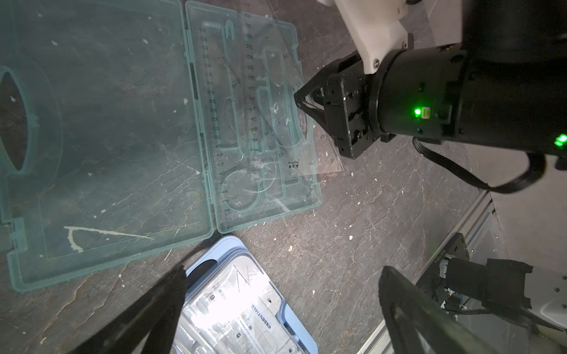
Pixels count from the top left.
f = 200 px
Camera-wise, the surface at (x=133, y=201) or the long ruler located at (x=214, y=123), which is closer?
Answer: the surface at (x=133, y=201)
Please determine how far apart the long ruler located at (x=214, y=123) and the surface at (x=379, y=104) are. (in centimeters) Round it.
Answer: 18 centimeters
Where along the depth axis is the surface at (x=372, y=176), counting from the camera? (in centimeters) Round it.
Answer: 36 centimeters
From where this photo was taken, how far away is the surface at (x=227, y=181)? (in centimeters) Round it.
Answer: 24 centimeters
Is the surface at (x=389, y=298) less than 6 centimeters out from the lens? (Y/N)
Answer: N
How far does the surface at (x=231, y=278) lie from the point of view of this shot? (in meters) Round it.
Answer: 0.21 meters
